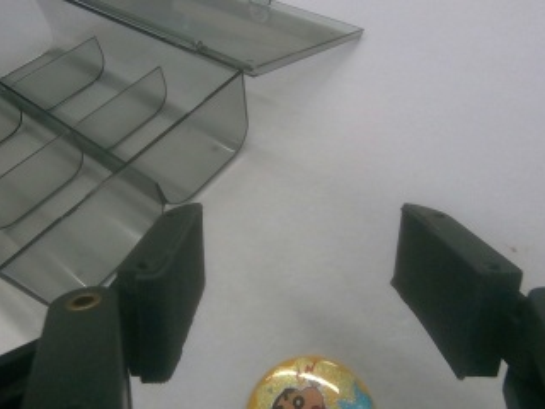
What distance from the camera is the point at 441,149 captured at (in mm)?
195

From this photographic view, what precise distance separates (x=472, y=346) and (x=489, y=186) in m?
0.132

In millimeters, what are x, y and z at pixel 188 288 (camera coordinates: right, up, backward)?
(-19, -19, -81)

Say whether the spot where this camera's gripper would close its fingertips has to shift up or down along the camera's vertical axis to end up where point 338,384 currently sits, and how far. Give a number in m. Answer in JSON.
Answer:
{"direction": "down", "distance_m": 0.055}

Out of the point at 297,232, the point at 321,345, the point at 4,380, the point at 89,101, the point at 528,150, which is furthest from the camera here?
the point at 89,101

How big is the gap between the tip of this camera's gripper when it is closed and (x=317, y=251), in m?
0.054

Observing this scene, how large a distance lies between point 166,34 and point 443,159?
0.510 ft

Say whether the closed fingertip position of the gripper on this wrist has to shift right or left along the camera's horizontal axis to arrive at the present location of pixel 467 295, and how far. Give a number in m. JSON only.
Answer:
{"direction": "right", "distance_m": 0.030}

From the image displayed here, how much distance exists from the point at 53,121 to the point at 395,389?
19.6 centimetres

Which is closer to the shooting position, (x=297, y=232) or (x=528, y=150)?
(x=297, y=232)

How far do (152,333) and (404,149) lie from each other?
0.166 m

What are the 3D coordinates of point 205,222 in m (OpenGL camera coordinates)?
(-0.032, -0.008, -0.175)

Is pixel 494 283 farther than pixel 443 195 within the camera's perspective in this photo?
No

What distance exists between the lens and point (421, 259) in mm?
87

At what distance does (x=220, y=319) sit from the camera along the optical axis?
0.148m

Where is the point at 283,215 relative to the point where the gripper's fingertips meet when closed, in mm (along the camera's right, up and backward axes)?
(-2, 1, -63)

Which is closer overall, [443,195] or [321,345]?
[321,345]

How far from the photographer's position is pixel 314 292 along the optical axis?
153 millimetres

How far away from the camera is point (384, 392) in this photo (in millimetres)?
130

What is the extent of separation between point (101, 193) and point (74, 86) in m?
0.138

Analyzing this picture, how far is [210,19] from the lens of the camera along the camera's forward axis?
28.1 centimetres

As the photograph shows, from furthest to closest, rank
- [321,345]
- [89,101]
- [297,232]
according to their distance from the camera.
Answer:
[89,101] > [297,232] > [321,345]

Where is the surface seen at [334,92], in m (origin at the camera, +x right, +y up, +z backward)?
(0.038, 0.068, -0.226)

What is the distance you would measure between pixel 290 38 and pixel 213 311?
0.654 feet

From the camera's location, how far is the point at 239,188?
18.5 cm

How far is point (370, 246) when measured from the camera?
0.164 metres

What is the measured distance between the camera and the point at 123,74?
23.6 cm
